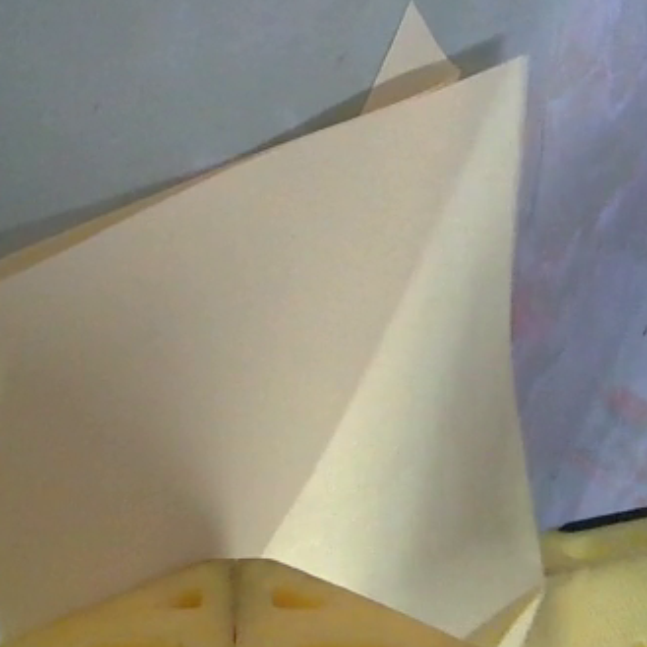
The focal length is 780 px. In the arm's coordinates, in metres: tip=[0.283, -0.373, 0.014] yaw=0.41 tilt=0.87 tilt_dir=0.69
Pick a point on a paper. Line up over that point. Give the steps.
Paper: at (254, 364)
Spot straight below the gripper: (235, 551)
Gap right in the picture ≈ 0.002 m
Gap up in the picture ≈ 0.024 m
Picture right, in the arm's axes = (cos(yaw), sin(yaw)) = (cos(0.41), sin(0.41)) = (0.917, 0.399)
Picture up, in the arm's axes = (-sin(yaw), cos(yaw)) = (-0.399, 0.917)
Move = gap right × picture right + gap up × picture up = 0.002 × (0.917, 0.399) + 0.024 × (-0.399, 0.917) = (-0.008, 0.023) m
Goal = tip + move = (0.283, -0.373) + (-0.008, 0.023) = (0.275, -0.350) m
Distance to move = √((-0.008)² + 0.023²) = 0.024 m
Lined up already (within 0.02 m)? 0.024 ≥ 0.02, so no
